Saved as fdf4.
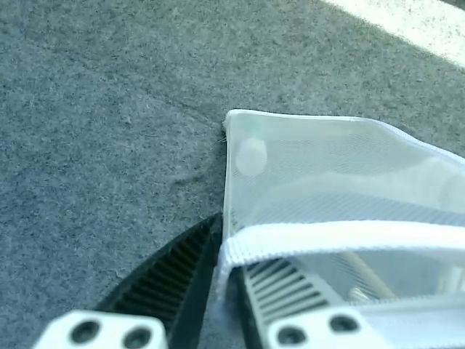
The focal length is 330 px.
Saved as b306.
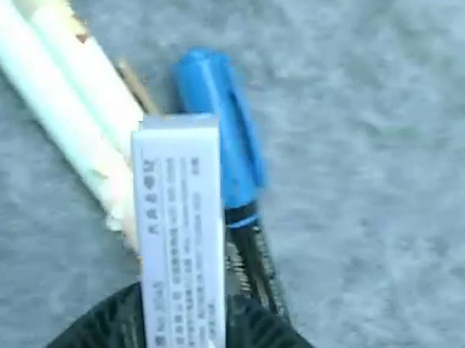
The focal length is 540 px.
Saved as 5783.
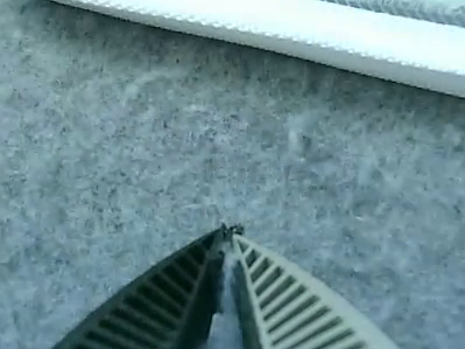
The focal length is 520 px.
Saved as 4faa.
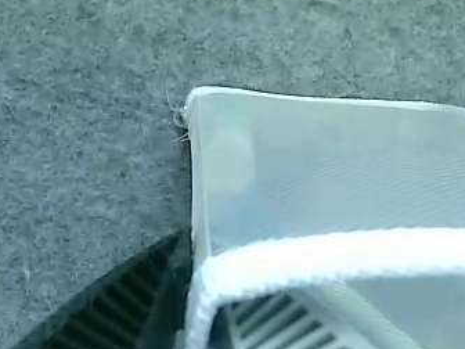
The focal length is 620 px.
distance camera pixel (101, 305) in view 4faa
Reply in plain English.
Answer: Seen from the camera, pixel (101, 305) in view 4faa lies at a depth of 11.2 cm.
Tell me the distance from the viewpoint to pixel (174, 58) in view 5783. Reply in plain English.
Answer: The depth at pixel (174, 58) in view 5783 is 14.7 cm.
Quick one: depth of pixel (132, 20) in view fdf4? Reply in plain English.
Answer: The estimated depth of pixel (132, 20) in view fdf4 from the camera is 30.9 cm.
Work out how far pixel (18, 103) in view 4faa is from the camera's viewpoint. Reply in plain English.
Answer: The depth of pixel (18, 103) in view 4faa is 29.2 cm.
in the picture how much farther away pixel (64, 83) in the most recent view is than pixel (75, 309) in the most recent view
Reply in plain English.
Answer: Measured from the camera, pixel (64, 83) in the most recent view sits behind pixel (75, 309) in the most recent view by 18.3 cm.
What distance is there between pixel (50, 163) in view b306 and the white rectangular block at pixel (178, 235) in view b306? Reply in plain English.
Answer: The actual distance between pixel (50, 163) in view b306 and the white rectangular block at pixel (178, 235) in view b306 is close to 6.0 cm.
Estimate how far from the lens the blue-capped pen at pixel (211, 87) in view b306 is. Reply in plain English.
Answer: The camera's distance to the blue-capped pen at pixel (211, 87) in view b306 comes out to 13.5 cm.
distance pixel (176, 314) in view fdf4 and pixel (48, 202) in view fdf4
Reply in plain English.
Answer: Between pixel (176, 314) in view fdf4 and pixel (48, 202) in view fdf4, the distance is 24.7 cm.
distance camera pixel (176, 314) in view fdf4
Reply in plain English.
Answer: From where the picture was taken, pixel (176, 314) in view fdf4 is about 8.3 cm away.
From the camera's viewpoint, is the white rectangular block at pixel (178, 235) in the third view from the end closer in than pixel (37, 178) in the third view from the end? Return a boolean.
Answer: true
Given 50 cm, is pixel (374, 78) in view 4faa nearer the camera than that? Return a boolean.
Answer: true
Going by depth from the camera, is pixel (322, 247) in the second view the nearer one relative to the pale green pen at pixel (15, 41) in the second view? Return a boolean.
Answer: false
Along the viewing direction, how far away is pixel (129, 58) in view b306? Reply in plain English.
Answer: The z-distance from the camera to pixel (129, 58) in view b306 is 14.2 cm.
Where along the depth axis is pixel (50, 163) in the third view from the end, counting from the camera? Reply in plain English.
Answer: From the lens, pixel (50, 163) in the third view from the end is about 15.0 cm away.
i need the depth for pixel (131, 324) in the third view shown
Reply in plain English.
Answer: The z-distance from the camera to pixel (131, 324) in the third view shown is 9.8 cm.
